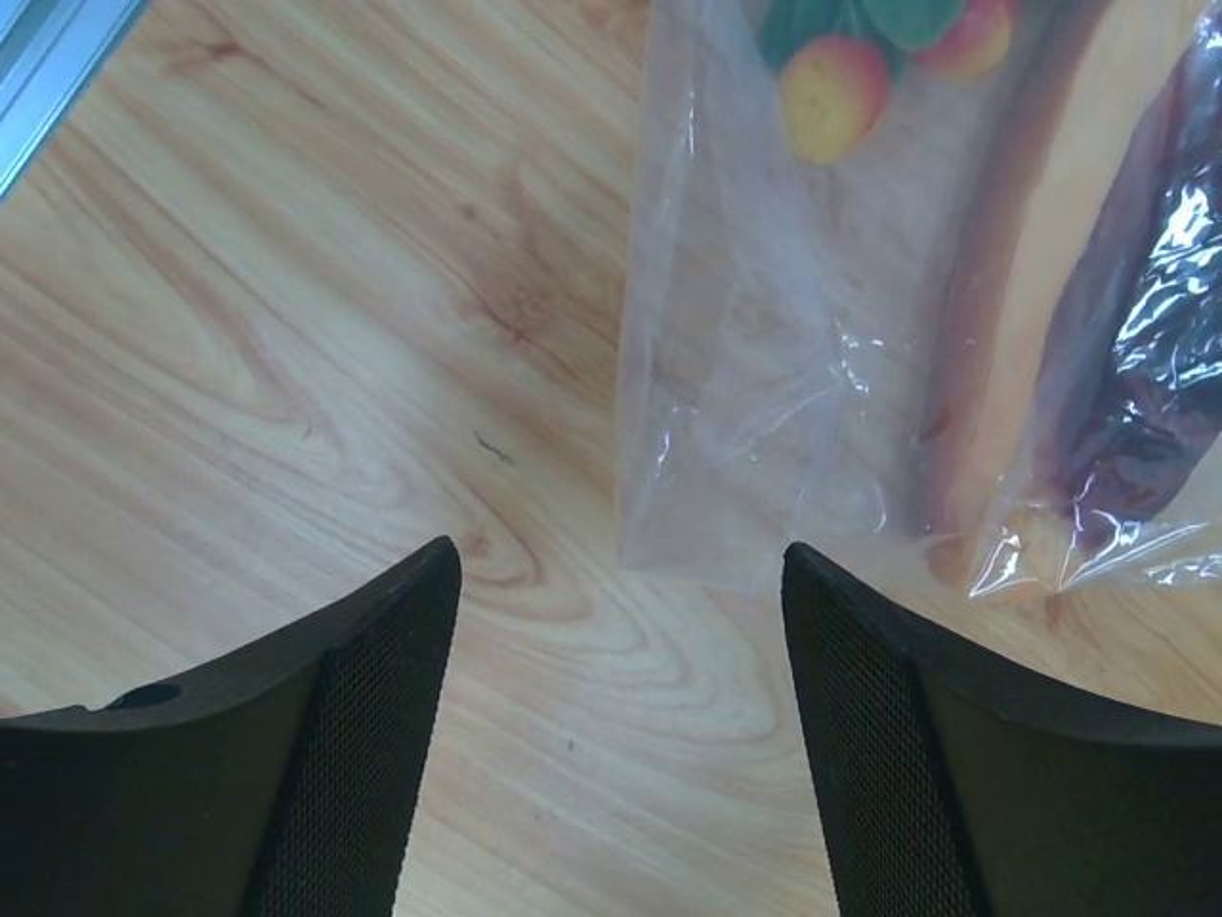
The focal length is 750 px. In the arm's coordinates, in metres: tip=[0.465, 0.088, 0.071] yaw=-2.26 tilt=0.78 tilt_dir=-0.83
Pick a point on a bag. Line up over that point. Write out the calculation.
Bag: pixel (923, 348)
Spot straight below the gripper: (591, 519)
Error right in the picture ≈ 0.094 m
Error up in the picture ≈ 0.048 m
Picture right, in the arm's axes = (cos(yaw), sin(yaw)) = (cos(-2.26), sin(-2.26)) = (-0.636, -0.772)
Picture up, in the arm's axes = (-sin(yaw), cos(yaw)) = (0.772, -0.636)
Move = error right × picture right + error up × picture up = 0.094 × (-0.636, -0.772) + 0.048 × (0.772, -0.636) = (-0.023, -0.103) m
Goal = tip + move = (0.465, 0.088) + (-0.023, -0.103) = (0.442, -0.015) m
Distance to move = √((-0.023)² + (-0.103)²) = 0.106 m
Already lined up (within 0.02 m)? 0.106 ≥ 0.02, so no
